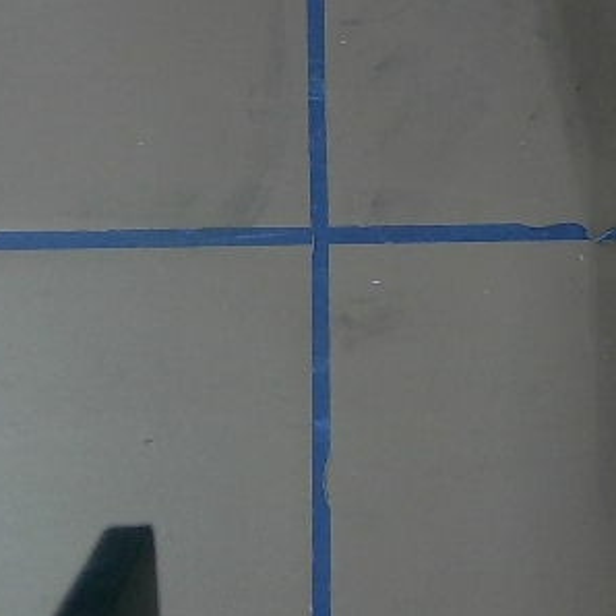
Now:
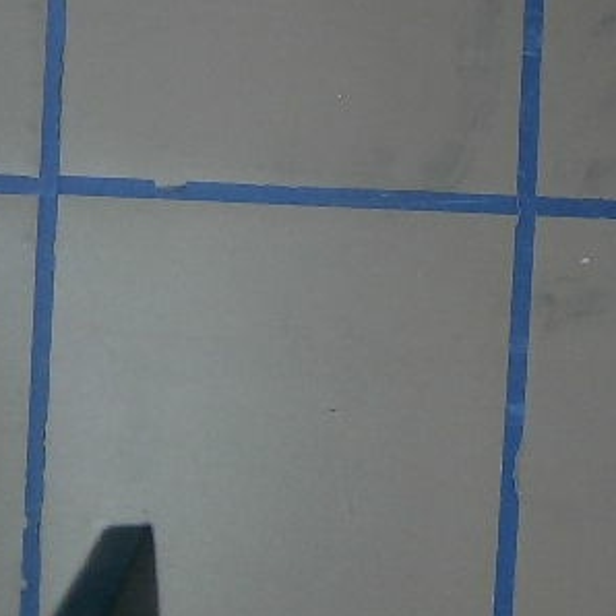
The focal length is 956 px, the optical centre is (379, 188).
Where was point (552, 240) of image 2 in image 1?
[345, 266]
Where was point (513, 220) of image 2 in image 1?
[309, 249]
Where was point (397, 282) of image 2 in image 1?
[204, 314]
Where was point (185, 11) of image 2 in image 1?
out of view
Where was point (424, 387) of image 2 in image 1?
[235, 411]
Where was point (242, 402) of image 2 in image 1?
[59, 441]
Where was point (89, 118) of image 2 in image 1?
out of view
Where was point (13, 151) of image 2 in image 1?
out of view
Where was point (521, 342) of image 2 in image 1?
[323, 361]
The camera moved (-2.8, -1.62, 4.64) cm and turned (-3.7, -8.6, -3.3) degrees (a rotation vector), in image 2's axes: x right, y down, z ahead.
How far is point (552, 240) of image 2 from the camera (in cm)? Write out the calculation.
In image 1: (345, 266)
Lens distortion: small
With the camera's turn undone = (345, 266) rotated by (3.7, 8.6, 3.3) degrees = (486, 206)
Shift in x = 486 - 552 = -66 px
Pixels from centre = 486 - 379 = 107 px
Depth = (focal length × move right - pixels from centre × move ahead) / shift = (956 × (-2.8) - 107 × 4.64) / (-66) = (-2676.8 - 496.48) / (-66) = -3173.28 / (-66) = 48.1 cm
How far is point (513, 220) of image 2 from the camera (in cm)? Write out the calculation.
In image 1: (309, 249)
Lens distortion: small
With the camera's turn undone = (309, 249) rotated by (3.7, 8.6, 3.3) degrees = (451, 187)
Shift in x = 451 - 513 = -62 px
Pixels from centre = 451 - 379 = 72 px
Depth = (focal length × move right - pixels from centre × move ahead) / shift = (956 × (-2.8) - 72 × 4.64) / (-62) = (-2676.8 - 334.08) / (-62) = -3010.88 / (-62) = 48.6 cm
